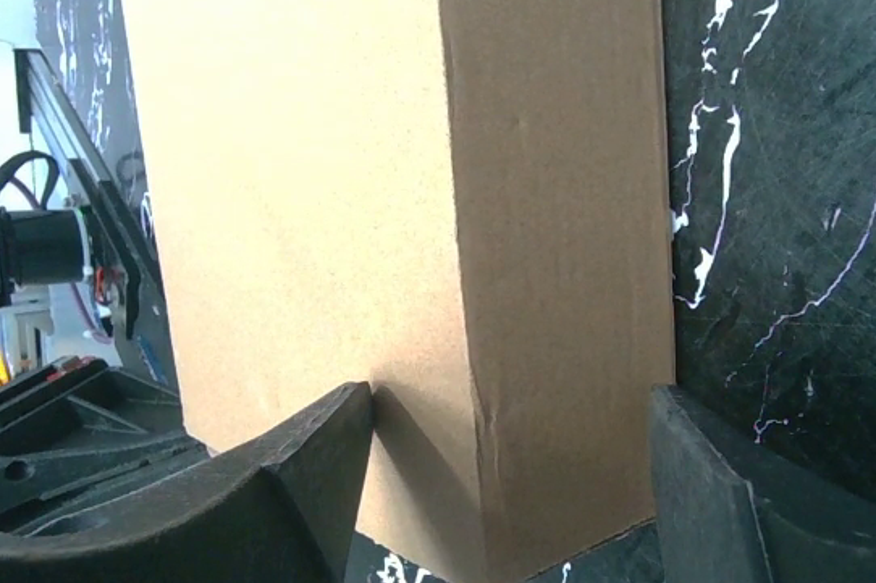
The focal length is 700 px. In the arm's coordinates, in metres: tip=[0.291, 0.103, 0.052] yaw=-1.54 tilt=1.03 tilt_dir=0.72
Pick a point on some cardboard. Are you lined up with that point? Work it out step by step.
Cardboard: at (398, 73)
Spot straight below the gripper: (507, 398)
Offset right in the picture ≈ -0.002 m
Offset up in the picture ≈ 0.064 m
Picture right, in the arm's axes = (cos(yaw), sin(yaw)) = (cos(-1.54), sin(-1.54)) = (0.031, -1.000)
Picture up, in the arm's axes = (-sin(yaw), cos(yaw)) = (1.000, 0.031)
Move = offset right · picture right + offset up · picture up = -0.002 · (0.031, -1.000) + 0.064 · (1.000, 0.031) = (0.064, 0.004) m
New position = tip + move = (0.291, 0.103) + (0.064, 0.004) = (0.355, 0.107) m
Distance to move = √(0.064² + 0.004²) = 0.064 m
Lined up (within 0.02 m)? 0.064 ≥ 0.02, so no
